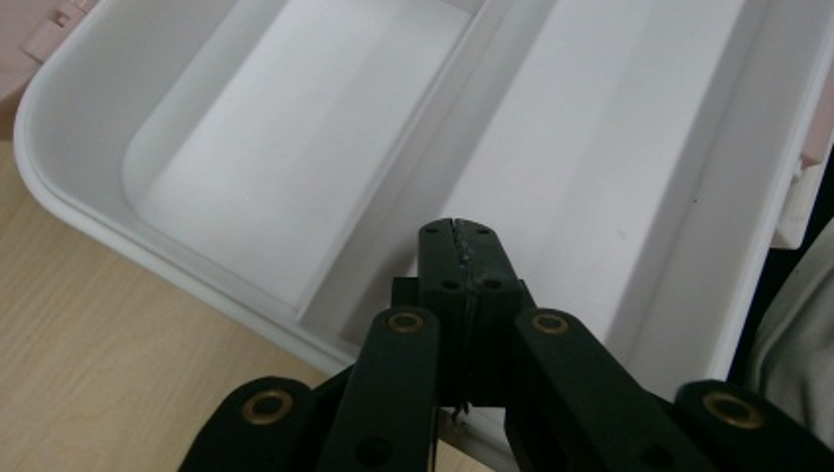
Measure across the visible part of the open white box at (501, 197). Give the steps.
Physical size ≈ 15.8 cm
Edge pixels: (38, 197), (783, 197)
Size in pixels = 783 − 38 = 745 px
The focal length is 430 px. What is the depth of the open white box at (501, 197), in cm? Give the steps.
Depth = focal length × physical size ÷ size in pixels = 430 × 15.8 ÷ 745 = 9.1 cm
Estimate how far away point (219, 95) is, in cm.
12.4
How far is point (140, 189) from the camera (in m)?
0.117
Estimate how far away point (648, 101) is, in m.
0.128
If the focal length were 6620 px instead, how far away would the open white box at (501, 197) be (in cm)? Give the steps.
Depth = focal length × physical size ÷ size in pixels = 6620 × 15.8 ÷ 745 = 140.4 cm
